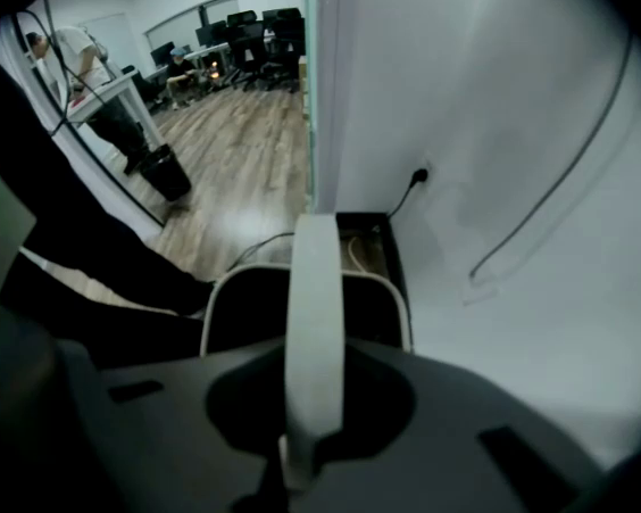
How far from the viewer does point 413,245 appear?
0.485 meters

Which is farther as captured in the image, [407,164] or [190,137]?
[190,137]

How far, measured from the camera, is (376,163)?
437mm

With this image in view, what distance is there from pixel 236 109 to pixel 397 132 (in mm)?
1832

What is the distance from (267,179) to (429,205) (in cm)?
76.6

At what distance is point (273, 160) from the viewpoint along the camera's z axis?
901mm

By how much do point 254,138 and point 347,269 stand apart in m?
1.125

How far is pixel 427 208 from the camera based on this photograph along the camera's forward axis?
1.300 ft

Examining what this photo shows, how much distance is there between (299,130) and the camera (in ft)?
3.489

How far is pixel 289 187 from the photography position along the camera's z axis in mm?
810

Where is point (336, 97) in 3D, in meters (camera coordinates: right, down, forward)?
(0.038, -0.334, 0.280)

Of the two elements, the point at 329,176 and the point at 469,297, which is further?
the point at 329,176

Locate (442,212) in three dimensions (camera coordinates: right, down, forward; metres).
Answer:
(0.280, -0.100, 0.340)

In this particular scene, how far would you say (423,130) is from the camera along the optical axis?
33.4cm

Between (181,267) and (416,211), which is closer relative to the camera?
(416,211)

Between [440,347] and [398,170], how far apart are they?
1.609 ft

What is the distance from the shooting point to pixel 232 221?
723 mm

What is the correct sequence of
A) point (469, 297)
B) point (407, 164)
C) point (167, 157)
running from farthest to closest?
point (167, 157) > point (407, 164) > point (469, 297)

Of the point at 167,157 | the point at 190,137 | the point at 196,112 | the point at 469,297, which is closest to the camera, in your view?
the point at 469,297

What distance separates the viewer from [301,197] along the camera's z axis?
78.1cm

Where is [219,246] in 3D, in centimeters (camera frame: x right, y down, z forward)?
(-43.4, -4.3, 67.0)

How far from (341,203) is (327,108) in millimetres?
321

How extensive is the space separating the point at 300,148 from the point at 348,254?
76.7cm
